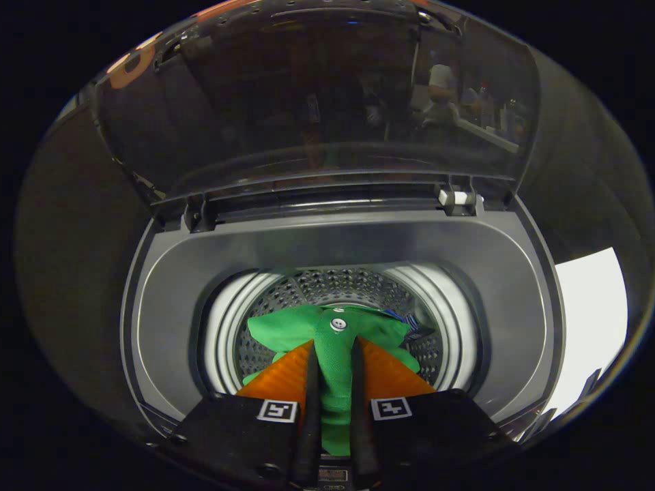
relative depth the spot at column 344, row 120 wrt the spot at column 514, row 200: -1 inch.
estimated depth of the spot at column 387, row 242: 7 inches.
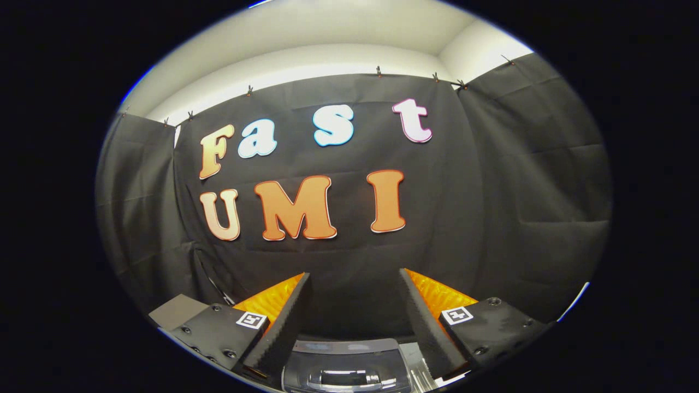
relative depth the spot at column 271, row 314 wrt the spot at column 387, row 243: -30 inches.
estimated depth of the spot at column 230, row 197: 32 inches.
